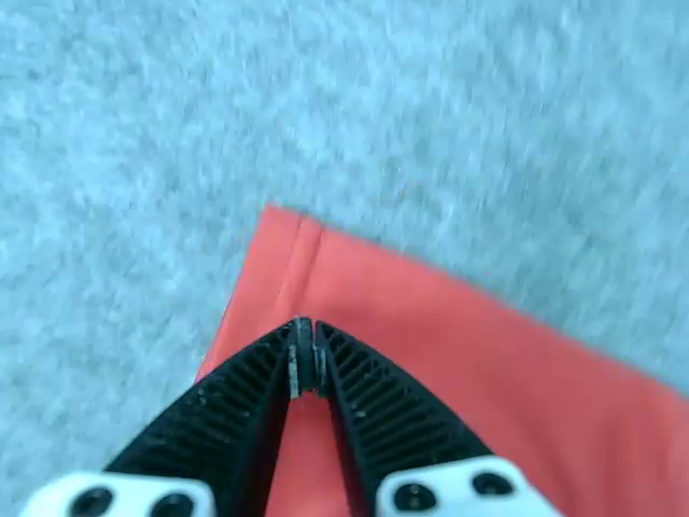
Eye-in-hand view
Point (120, 218) has a depth from the camera of 0.143 m.
Point (152, 357) has a depth from the camera of 0.141 m.
Point (573, 252) has a depth from the camera of 0.162 m.
Point (116, 108) has a depth from the camera of 0.147 m.
Point (331, 37) has a depth from the camera of 0.155 m.
